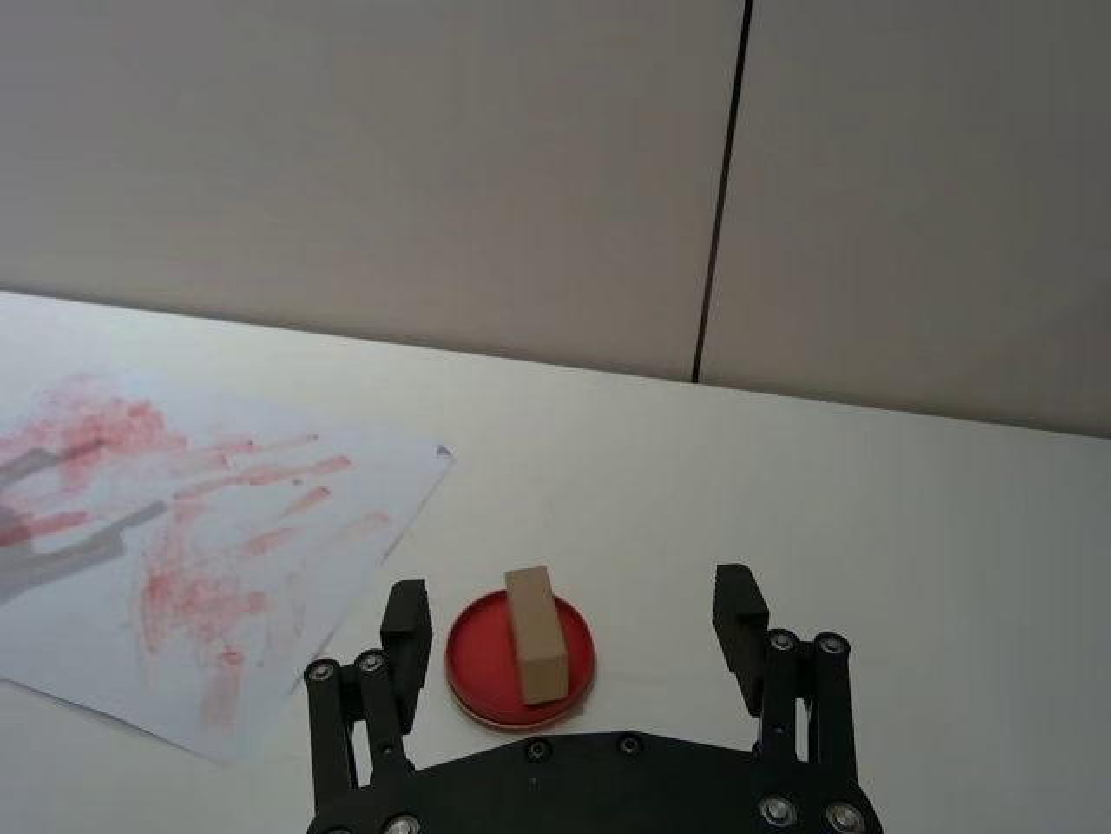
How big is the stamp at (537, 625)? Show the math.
Actual span ~ 5.3 cm
Edge pixels: (529, 569), (549, 703)
Span in pixels = sqrt((549 - 529)**2 + (703 - 569)**2) = 135 px
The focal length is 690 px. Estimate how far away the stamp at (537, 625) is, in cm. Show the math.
Depth = focal length * actual span / span in pixels = 690 * 5.3 / 135 = 27.1 cm
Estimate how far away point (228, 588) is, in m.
0.333
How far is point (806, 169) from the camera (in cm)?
38.1
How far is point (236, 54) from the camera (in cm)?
43.8
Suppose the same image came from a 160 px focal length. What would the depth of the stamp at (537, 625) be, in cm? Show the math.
Depth = focal length * actual span / span in pixels = 160 * 5.3 / 135 = 6.3 cm
